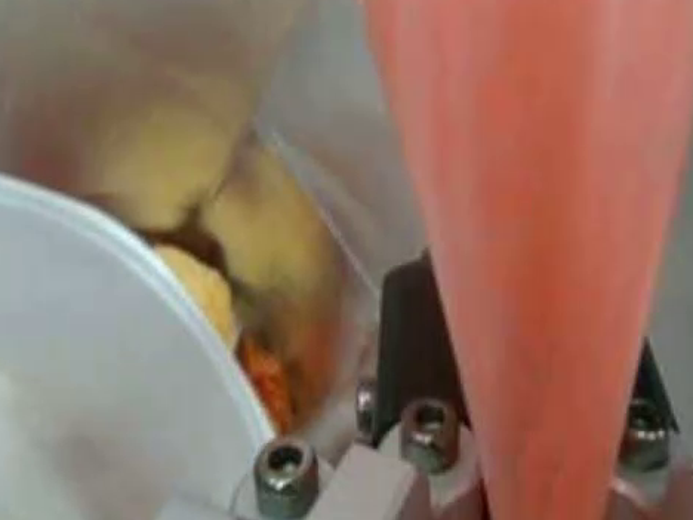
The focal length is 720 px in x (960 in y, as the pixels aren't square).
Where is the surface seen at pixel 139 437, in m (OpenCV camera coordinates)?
(-0.080, 0.053, 0.294)

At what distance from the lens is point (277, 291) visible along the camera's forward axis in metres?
0.349

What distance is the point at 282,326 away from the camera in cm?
35.3

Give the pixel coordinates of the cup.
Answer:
(558, 91)

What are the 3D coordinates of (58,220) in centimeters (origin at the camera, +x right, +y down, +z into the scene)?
(-9.6, -1.0, 25.5)

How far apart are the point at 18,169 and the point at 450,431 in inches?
9.93

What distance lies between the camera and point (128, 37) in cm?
27.9

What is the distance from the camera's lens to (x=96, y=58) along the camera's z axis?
0.281 m

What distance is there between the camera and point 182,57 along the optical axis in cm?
29.1

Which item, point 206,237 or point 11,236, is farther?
point 206,237

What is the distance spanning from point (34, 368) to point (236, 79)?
11.5 centimetres

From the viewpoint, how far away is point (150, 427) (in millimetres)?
292

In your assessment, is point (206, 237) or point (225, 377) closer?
point (225, 377)

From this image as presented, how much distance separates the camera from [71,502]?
0.295 meters

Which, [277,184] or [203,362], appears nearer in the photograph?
[203,362]

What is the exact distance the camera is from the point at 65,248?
0.261 m

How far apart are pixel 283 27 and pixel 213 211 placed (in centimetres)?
9.2

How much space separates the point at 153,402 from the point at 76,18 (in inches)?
4.32
